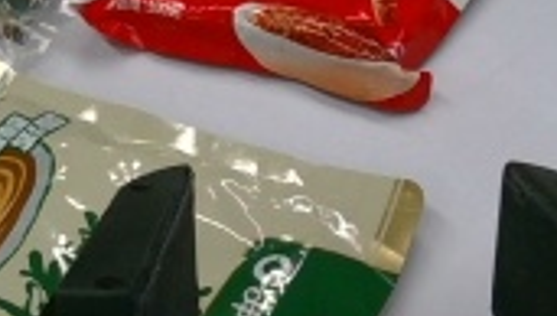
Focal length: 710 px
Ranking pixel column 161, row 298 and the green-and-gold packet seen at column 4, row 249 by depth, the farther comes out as the green-and-gold packet seen at column 4, row 249.
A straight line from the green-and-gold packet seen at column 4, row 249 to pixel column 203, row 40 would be 107 millimeters long.
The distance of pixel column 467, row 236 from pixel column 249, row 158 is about 77 millimeters.
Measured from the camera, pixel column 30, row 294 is 212 millimeters away.
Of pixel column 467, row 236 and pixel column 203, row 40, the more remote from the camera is pixel column 203, row 40.
